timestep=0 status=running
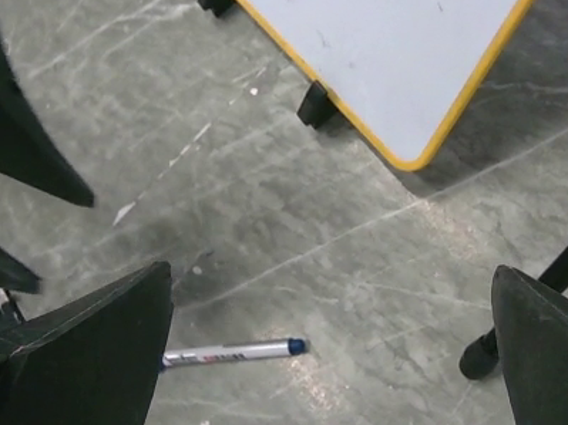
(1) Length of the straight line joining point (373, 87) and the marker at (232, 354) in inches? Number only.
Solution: 7.8
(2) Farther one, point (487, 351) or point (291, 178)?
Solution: point (291, 178)
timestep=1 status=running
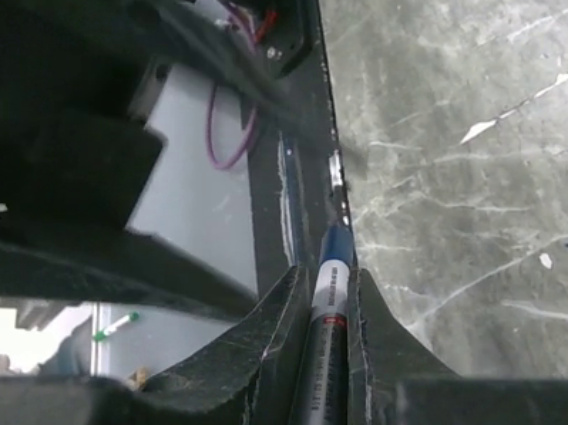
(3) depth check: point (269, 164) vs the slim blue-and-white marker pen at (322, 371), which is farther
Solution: point (269, 164)
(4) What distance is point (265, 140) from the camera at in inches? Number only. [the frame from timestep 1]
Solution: 19.8
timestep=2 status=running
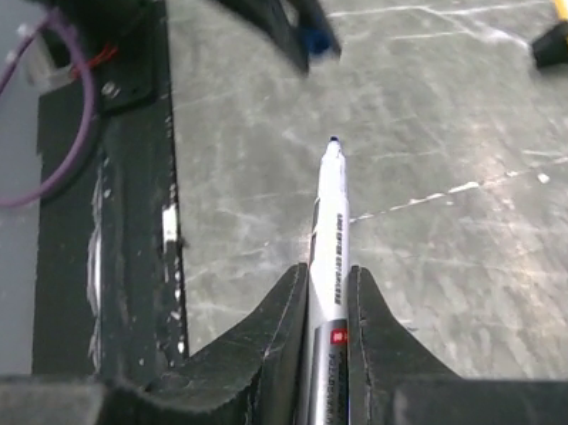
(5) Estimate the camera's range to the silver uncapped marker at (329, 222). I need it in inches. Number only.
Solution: 5.8
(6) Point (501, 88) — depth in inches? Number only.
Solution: 14.9
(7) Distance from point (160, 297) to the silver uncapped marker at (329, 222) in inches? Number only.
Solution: 11.1
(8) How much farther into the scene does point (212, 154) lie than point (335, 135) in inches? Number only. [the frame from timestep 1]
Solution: 6.6
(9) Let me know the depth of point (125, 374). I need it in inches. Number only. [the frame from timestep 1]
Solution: 27.5
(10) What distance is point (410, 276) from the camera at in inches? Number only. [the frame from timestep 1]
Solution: 13.1
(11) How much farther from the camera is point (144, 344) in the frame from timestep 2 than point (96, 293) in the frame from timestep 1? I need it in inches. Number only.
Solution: 8.7
